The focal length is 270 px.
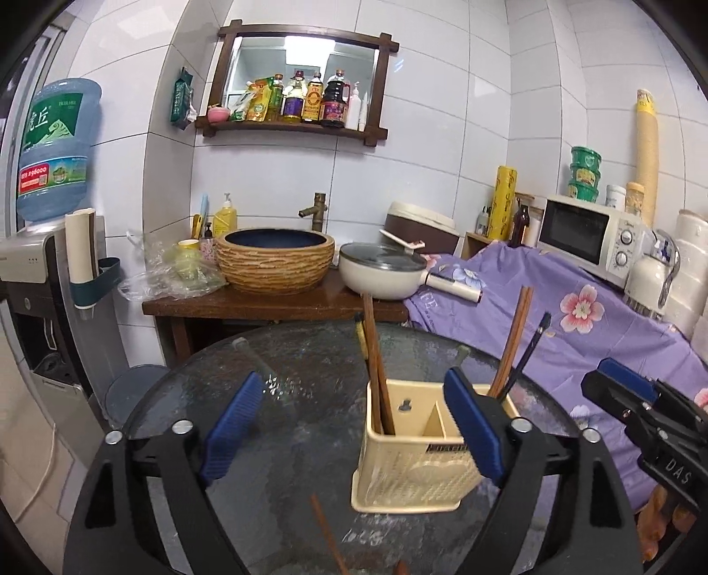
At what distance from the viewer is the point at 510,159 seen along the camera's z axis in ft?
3.65

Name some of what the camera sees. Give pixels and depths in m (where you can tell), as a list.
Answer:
- cream two-compartment utensil holder [416,460]: 0.191 m
- woven basin [274,261]: 0.687 m
- loose brown chopstick [327,538]
- water dispenser [48,248]
- microwave [589,239]
- round glass table [300,442]

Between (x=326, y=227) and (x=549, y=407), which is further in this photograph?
(x=326, y=227)

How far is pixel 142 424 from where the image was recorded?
28.1cm

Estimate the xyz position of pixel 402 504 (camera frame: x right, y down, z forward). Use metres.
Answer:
(0.054, 0.231, 0.235)

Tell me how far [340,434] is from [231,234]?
75.2 centimetres

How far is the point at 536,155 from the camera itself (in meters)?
0.94

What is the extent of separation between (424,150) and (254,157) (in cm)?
73.3

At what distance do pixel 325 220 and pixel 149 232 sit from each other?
2.280ft

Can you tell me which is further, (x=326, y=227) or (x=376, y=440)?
(x=326, y=227)

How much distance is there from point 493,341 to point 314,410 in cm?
56.4

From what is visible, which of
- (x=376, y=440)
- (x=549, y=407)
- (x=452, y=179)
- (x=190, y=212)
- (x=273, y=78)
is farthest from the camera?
(x=452, y=179)

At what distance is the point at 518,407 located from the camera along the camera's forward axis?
1.389ft

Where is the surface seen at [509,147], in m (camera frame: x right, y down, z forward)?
(0.826, -0.798, 1.102)

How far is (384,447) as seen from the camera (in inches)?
7.24

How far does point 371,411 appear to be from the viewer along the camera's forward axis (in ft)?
0.70

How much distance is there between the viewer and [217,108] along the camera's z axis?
730 mm

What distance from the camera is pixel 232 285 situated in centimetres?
76.2
